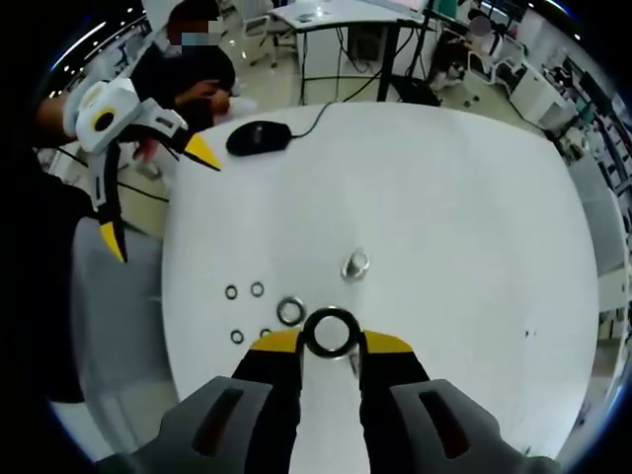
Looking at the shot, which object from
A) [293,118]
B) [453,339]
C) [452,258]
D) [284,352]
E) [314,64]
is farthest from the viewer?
[314,64]

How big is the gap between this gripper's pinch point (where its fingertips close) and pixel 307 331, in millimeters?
15

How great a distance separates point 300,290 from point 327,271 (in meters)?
0.039

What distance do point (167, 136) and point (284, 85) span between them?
68.23 inches

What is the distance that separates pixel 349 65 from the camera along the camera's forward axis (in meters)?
1.374

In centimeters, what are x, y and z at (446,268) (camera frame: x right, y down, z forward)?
(16.4, 3.5, 24.2)

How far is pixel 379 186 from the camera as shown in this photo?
0.912 ft

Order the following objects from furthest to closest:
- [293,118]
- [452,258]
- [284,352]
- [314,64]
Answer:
[314,64]
[293,118]
[452,258]
[284,352]

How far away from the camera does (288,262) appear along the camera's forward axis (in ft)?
0.828

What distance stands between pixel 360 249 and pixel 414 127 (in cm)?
24.9

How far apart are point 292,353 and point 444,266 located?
239mm

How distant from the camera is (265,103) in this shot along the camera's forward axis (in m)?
1.318

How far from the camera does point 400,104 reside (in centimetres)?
32.8

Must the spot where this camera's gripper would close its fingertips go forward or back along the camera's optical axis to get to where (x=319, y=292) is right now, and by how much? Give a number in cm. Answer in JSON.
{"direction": "forward", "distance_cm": 11.5}

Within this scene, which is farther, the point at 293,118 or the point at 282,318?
the point at 293,118

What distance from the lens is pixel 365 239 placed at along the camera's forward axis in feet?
0.844

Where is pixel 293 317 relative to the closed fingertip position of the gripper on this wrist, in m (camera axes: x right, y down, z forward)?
(-0.038, 0.027, 0.108)

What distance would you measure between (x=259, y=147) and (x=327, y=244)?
0.183m

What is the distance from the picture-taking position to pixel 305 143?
30.4cm

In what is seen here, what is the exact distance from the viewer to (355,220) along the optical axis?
265mm

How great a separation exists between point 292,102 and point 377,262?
151.7 cm

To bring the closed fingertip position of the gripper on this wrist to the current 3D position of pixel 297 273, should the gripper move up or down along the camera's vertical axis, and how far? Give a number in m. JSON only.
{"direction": "up", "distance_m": 0.024}

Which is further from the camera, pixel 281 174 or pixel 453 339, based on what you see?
pixel 281 174

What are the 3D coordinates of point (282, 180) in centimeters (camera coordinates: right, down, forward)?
(-5.7, -8.7, 28.6)

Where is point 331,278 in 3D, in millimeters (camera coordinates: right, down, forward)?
(10, 44, 245)

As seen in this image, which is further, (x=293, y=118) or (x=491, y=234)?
(x=293, y=118)

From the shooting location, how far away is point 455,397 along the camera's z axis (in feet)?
0.142
